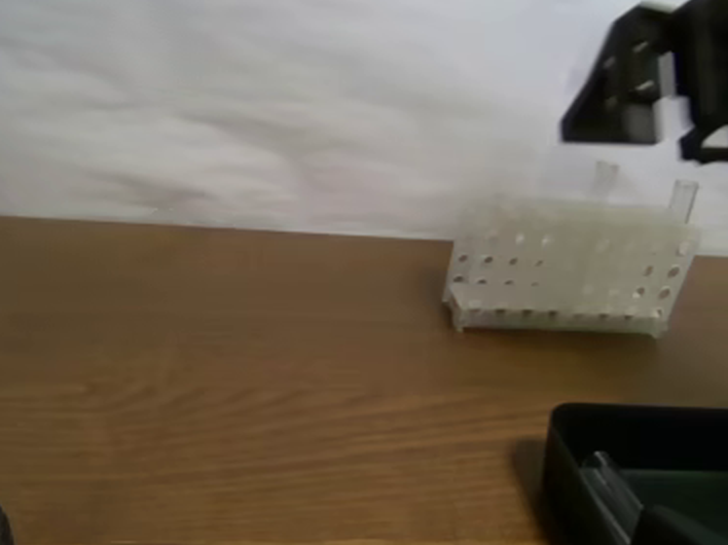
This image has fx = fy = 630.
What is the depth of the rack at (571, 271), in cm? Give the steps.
Physical span ≈ 18.8 cm
Opposite edges: (454, 243), (695, 252)
Span in pixels = √((695 - 454)² + (252 - 243)²) = 241 px
Distance = focal length × physical span / span in pixels = 630 × 18.8 / 241 = 49.1 cm
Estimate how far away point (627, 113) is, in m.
0.336
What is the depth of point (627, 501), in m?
0.345
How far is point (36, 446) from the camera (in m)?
0.349
